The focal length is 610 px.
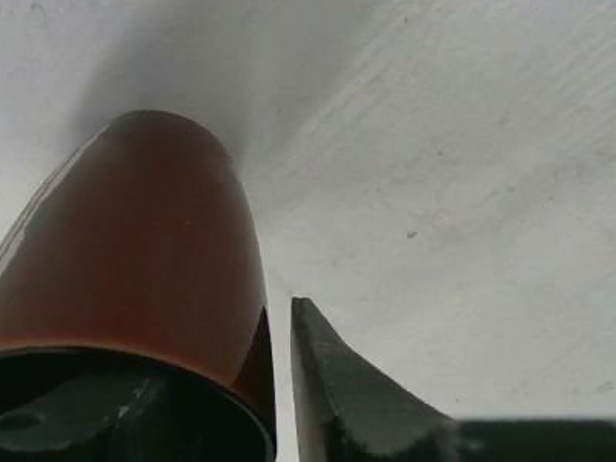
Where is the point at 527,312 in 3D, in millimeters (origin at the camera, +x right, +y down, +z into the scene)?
(79, 30, 224)

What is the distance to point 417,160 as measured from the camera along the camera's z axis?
0.175 meters

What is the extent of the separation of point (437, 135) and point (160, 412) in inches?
4.44

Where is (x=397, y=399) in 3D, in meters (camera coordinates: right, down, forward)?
(0.012, 0.023, 0.084)

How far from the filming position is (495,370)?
24.9 cm

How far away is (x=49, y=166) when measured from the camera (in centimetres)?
17.1

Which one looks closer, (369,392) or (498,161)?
(369,392)

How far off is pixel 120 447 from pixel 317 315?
6.6 centimetres

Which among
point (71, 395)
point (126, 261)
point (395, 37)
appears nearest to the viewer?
point (71, 395)

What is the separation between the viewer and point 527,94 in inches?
6.35

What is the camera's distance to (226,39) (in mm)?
147

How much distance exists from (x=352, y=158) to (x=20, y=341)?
0.108 m

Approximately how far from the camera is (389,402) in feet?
0.270

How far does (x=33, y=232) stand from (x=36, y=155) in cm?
6.6

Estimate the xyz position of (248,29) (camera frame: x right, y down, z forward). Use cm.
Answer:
(-1.5, -4.9, 14.6)

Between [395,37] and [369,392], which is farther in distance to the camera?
[395,37]

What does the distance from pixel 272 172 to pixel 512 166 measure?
6.9cm

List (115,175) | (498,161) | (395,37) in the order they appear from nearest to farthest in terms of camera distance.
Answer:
(115,175)
(395,37)
(498,161)

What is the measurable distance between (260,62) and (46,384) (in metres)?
0.091

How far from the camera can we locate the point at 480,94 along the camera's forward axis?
16.1cm

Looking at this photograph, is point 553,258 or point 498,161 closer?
point 498,161

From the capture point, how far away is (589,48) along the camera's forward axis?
0.502ft

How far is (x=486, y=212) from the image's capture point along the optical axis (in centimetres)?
18.9
